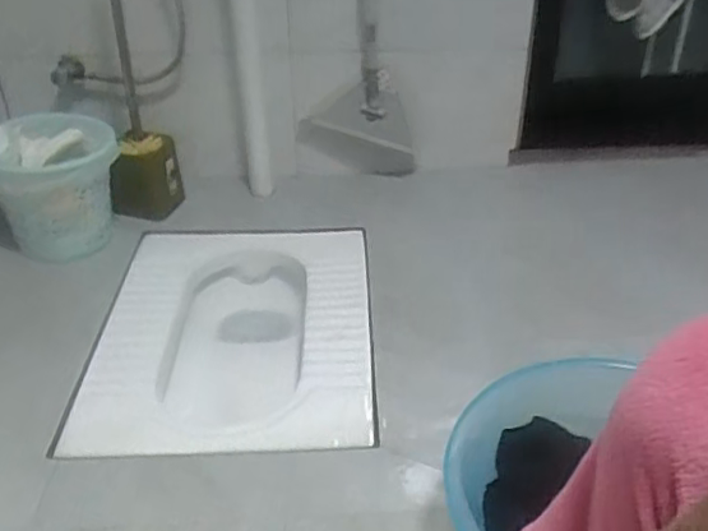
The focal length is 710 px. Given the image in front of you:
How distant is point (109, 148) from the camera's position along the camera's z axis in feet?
4.463

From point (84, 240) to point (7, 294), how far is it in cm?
17.1

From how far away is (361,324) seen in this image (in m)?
1.174

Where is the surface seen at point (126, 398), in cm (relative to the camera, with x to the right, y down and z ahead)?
(-33.5, 19.7, 105.7)

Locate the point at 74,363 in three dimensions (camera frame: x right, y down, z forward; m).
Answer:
(-0.432, 0.151, 1.109)

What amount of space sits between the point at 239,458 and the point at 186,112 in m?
0.863

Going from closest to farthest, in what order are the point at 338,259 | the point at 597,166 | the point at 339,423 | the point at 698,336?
the point at 698,336
the point at 339,423
the point at 338,259
the point at 597,166

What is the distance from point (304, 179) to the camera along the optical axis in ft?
5.357

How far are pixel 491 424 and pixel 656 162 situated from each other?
1.038 m

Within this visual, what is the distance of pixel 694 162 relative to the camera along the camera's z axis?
164.3 centimetres

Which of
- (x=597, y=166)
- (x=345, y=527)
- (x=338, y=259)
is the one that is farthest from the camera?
(x=597, y=166)

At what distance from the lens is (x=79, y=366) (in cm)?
109.8

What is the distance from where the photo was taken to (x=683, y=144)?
1.676m

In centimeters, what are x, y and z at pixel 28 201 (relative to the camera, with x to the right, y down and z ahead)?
(-56.2, -11.1, 124.4)

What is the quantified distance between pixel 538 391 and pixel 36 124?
105.9cm

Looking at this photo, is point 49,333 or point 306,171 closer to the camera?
point 49,333

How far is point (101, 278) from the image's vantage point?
1.274m

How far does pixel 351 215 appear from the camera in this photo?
1698 millimetres

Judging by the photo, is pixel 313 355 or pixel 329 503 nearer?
pixel 329 503

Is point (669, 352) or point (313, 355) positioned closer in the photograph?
point (669, 352)

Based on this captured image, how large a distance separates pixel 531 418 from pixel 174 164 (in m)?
0.944

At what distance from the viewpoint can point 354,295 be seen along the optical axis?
124.2 centimetres

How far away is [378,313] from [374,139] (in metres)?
0.529
